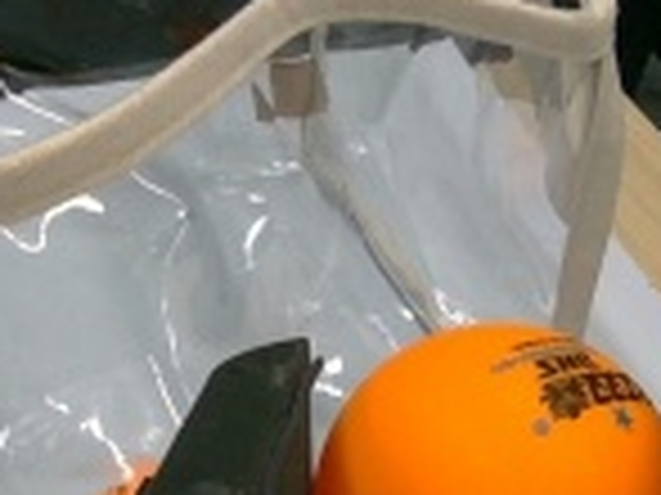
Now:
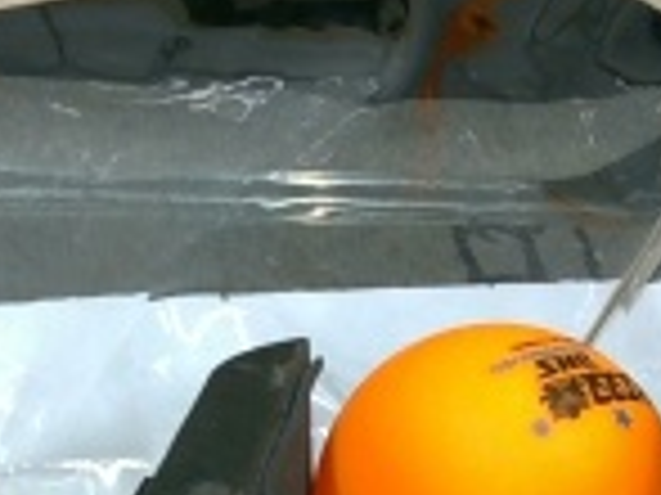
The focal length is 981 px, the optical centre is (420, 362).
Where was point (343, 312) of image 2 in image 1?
[126, 96]
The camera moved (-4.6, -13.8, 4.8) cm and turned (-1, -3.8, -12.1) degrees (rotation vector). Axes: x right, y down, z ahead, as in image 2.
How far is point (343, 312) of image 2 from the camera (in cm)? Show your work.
Same point in image 1: (126, 96)
Lens distortion: small
Without the rotation = (126, 96) rotated by (1, 3.8, 12.1) degrees = (257, 33)
Disparity in y = 33 - 312 = -279 px
Pixels from centre = 33 - 362 = -329 px
Depth = (focal length * move down - pixels from centre * move ahead) / disparity = (981 * (-13.8) - (-329) * 4.8) / (-279) = (-13537.8 - (-1579.2)) / (-279) = -11958.6 / (-279) = 42.9 cm
